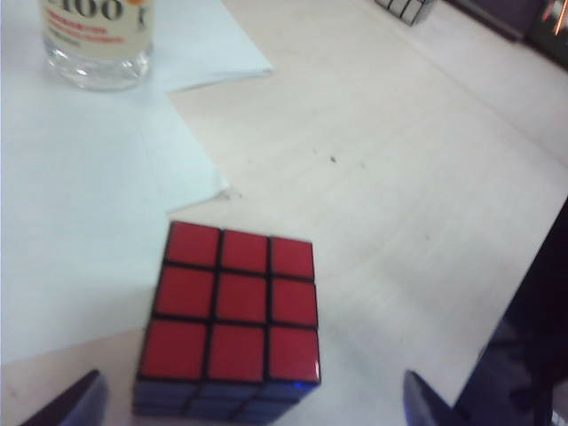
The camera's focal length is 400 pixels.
Prompt: Which vertical direction in the image leads the gripper toward the bottle?
Response: up

Prompt: Is the cube located at x=229, y=354 sitting left or right of the bottle in the photo?
Response: right

Prompt: To get the bottle over to the cube located at x=229, y=354, would it have to move closer to the camera or farther from the camera?
Response: closer

Prompt: In the picture, does the path from the bottle to the cube located at x=229, y=354 go down or up?
Response: down

